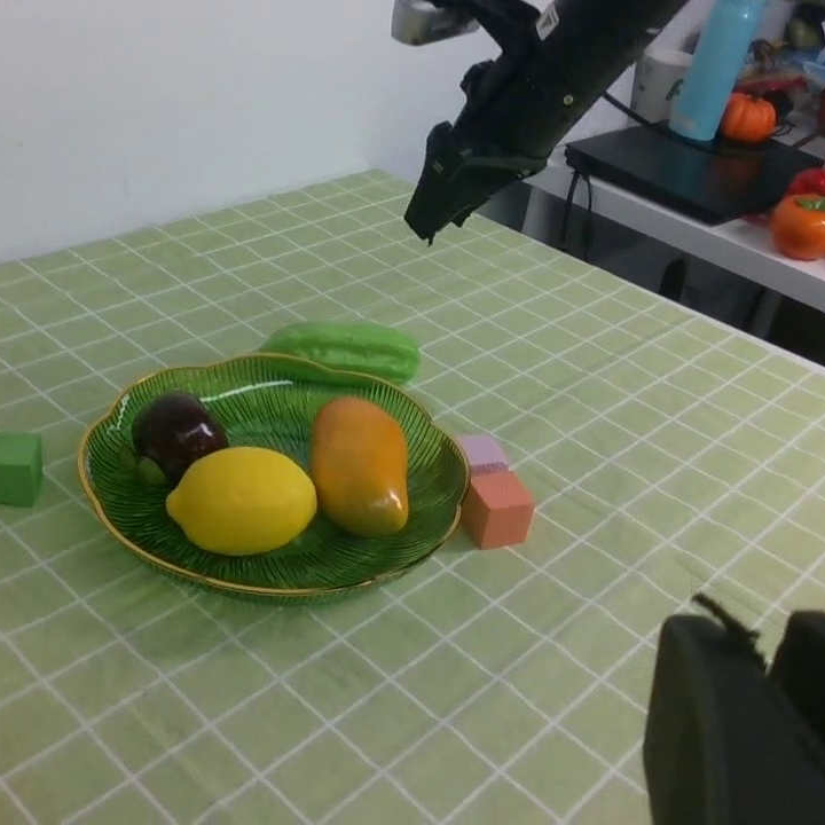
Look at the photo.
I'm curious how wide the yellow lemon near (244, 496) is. 7.2 cm
